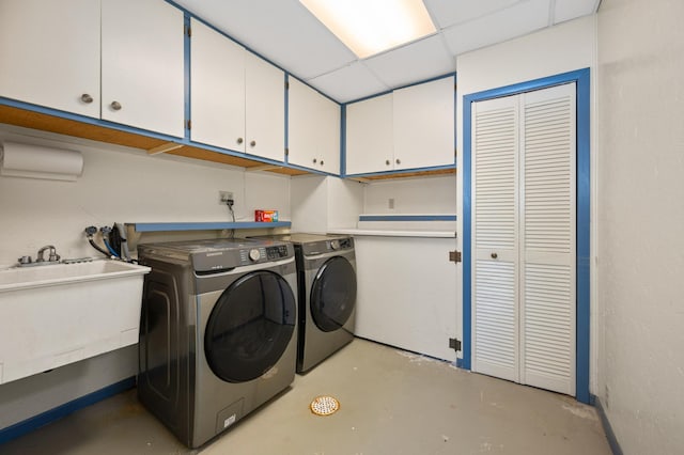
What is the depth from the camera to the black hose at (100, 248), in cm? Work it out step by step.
Edges: (87, 238), (109, 257)
Physical size across the view: about 16.5 cm
Size in pixels = sqrt((109 - 87)^2 + (257 - 238)^2) = 29 px
Focal length: about 280 px
Distance from the camera = focal length * physical size / size in pixels = 280 * 16.5 / 29 = 159.3 cm
